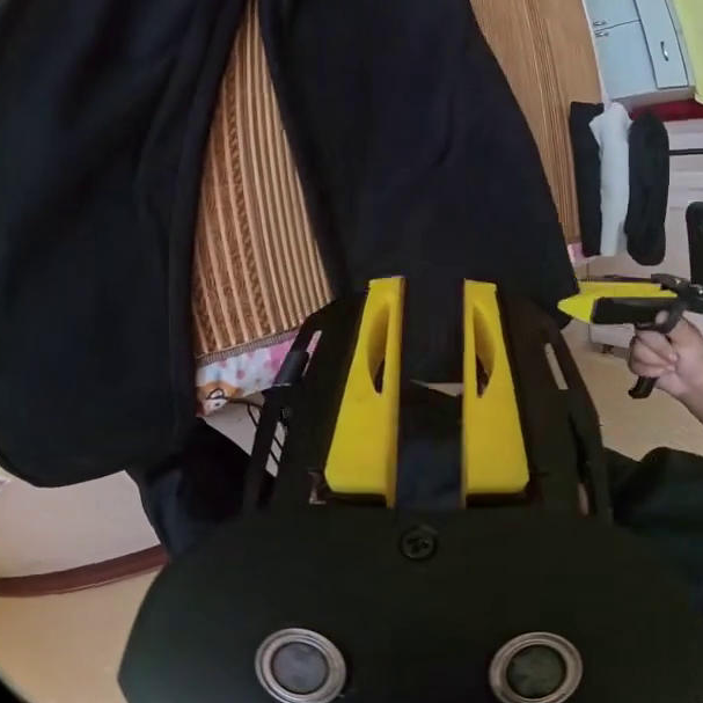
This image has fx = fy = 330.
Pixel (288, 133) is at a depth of 30 centimetres.
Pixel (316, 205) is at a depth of 33 centimetres.
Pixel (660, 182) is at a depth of 44 centimetres.
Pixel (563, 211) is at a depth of 58 centimetres.
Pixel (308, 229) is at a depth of 35 centimetres.
